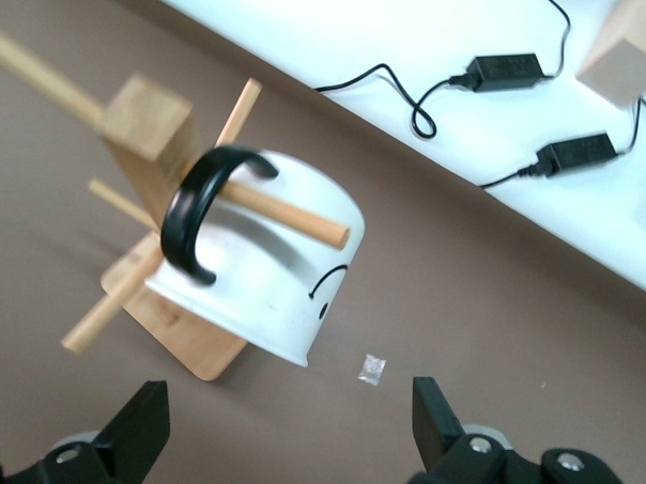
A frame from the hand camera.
so is the small scrap left of the tool tip or what
no

What is the separation between the fingertips and the cup? Tell me briefly.
Something like 5.0 cm.

Tell me how much farther the gripper must advance to line up with the small scrap. Tell me briefly.
29.2 cm.

